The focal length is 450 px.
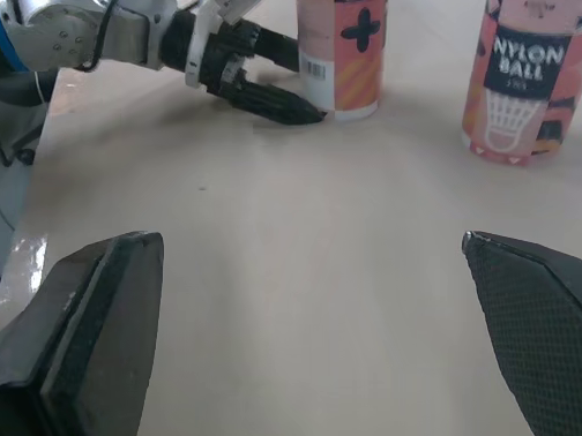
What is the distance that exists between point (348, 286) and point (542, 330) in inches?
6.97

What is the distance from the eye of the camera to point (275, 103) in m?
0.357

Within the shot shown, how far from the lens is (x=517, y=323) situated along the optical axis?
0.084 m

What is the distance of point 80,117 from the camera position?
0.402 metres

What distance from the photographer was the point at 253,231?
28.8 centimetres

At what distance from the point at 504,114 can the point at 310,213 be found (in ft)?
0.457

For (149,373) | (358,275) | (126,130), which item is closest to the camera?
(149,373)

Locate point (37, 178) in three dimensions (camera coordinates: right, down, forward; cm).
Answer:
(-20.2, -3.2, 34.5)

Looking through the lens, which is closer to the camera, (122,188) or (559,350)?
(559,350)

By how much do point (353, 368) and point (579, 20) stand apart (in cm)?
21.5

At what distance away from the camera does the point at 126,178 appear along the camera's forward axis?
13.16 inches

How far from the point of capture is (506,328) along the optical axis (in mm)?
89

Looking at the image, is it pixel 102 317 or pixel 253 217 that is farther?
pixel 253 217

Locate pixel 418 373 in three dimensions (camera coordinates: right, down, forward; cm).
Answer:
(6.0, 7.2, 21.4)

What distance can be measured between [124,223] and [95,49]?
14.5 cm

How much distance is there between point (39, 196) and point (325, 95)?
9.13 inches

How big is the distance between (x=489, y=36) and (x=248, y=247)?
195mm

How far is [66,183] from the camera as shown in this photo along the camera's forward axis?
33.7cm

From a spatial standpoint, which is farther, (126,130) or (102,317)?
(126,130)

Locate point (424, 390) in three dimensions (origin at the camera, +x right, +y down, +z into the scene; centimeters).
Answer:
(6.1, 7.8, 20.8)

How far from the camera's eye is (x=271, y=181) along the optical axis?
320mm

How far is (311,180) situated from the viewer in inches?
12.52

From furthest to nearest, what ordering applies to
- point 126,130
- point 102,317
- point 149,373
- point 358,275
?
point 126,130 → point 358,275 → point 149,373 → point 102,317
